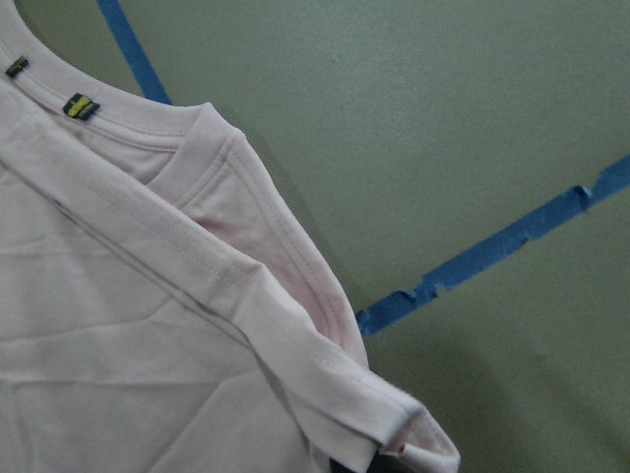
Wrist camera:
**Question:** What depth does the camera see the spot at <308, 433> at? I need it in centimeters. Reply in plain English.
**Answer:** By my estimate, the spot at <308, 433> is 16.2 cm from the camera.

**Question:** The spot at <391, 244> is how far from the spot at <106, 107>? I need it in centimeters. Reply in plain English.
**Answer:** The estimated distance from the spot at <391, 244> to the spot at <106, 107> is 15.0 cm.

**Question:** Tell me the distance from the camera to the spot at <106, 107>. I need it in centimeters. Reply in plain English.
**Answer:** The distance from the camera to the spot at <106, 107> is 21.9 cm.

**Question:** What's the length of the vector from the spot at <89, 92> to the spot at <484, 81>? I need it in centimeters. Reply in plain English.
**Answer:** Measured point to point, the spot at <89, 92> and the spot at <484, 81> are 18.5 cm apart.

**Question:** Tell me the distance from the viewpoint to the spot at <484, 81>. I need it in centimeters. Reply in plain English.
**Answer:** The camera is separated from the spot at <484, 81> by 19.3 cm.

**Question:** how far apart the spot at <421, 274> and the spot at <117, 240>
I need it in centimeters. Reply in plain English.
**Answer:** The distance separating the spot at <421, 274> and the spot at <117, 240> is roughly 13.2 cm.

